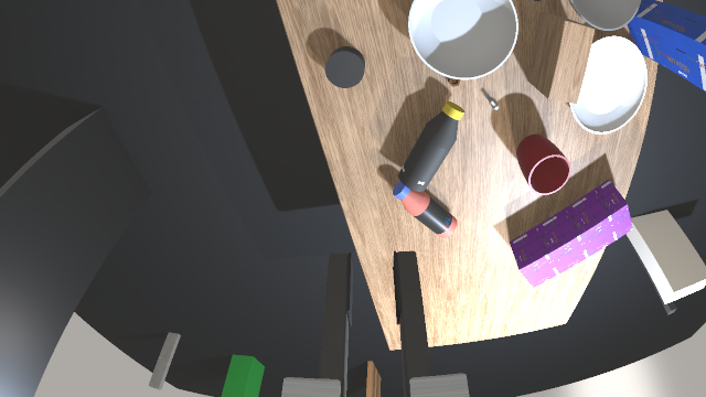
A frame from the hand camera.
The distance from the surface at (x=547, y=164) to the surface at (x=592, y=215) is 154 millimetres.
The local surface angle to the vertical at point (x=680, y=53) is 0 degrees.
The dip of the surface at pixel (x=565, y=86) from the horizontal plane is 0 degrees.
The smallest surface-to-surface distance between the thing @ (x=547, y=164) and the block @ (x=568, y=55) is 83 millimetres.
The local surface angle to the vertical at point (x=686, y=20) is 0 degrees.
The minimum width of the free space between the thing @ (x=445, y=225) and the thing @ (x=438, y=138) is 9 millimetres.
